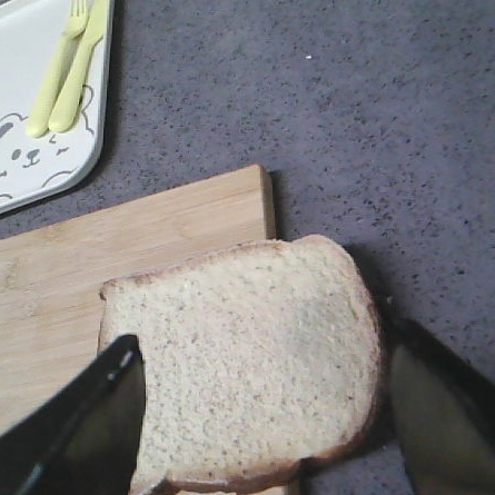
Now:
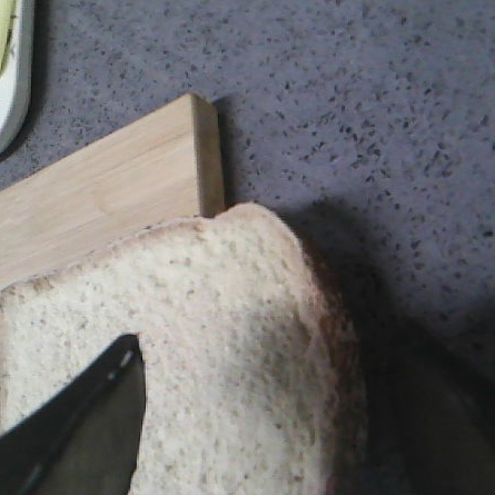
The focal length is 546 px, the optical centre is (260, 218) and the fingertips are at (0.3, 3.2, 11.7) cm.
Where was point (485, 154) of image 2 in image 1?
[459, 226]
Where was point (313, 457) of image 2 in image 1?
[361, 384]
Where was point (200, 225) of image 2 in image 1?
[280, 245]
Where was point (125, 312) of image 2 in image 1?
[219, 298]
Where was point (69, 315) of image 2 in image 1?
[169, 300]
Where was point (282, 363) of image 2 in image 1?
[340, 331]
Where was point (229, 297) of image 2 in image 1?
[302, 291]
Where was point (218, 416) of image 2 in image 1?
[294, 363]
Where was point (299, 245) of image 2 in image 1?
[353, 261]
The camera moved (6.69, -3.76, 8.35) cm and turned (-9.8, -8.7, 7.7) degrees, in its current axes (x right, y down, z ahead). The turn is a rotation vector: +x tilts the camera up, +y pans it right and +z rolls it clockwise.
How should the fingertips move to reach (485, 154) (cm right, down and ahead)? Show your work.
Match in image 1: (459, 226)
Lens distortion: small
Corrected for the turn = (459, 226) rotated by (9.8, 8.7, -7.7) degrees = (556, 94)
Parallax in x = 556 - 485 = 71 px
Pixels from centre = 556 - 260 = 296 px
Depth = (focal length * move right - pixels from centre * move ahead) / parallax = (546 * 6.69 - 296 * 8.35) / 71 = (3652.74 - 2471.6) / 71 = 1181.14 / 71 = 16.6 cm
Right of the camera = (x - centre x) * depth / focal length = (485 - 260) * 16.6 / 546 = 6.8 cm
Down from the camera = (y - centre y) * depth / focal length = (154 - 218) * 16.6 / 546 = -1.9 cm
From the fingertips = (right, down, depth) - fingertips = (6.8, -1.9, 16.6) - (0.3, 3.2, 11.7) = (6.5, -5.1, 4.9) cm
Between the fingers? no
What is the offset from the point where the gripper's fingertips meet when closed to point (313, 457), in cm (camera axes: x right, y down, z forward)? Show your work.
Match in image 1: (361, 384)
Lens distortion: small
Corrected for the turn = (361, 384) rotated by (9.8, 8.7, -7.7) degrees = (460, 271)
Parallax in y = 271 - 457 = -186 px
Pixels from centre = 271 - 218 = 53 px
Depth = (focal length * move down - pixels from centre * move ahead) / parallax = (546 * (-3.76) - 53 * 8.35) / (-186) = (-2052.96 - 442.55) / (-186) = -2495.51 / (-186) = 13.4 cm
Right of the camera = (x - centre x) * depth / focal length = (313 - 260) * 13.4 / 546 = 1.3 cm
Down from the camera = (y - centre y) * depth / focal length = (457 - 218) * 13.4 / 546 = 5.9 cm
From the fingertips = (right, down, depth) - fingertips = (1.3, 5.9, 13.4) - (0.3, 3.2, 11.7) = (1.0, 2.7, 1.7) cm
Between the fingers? no
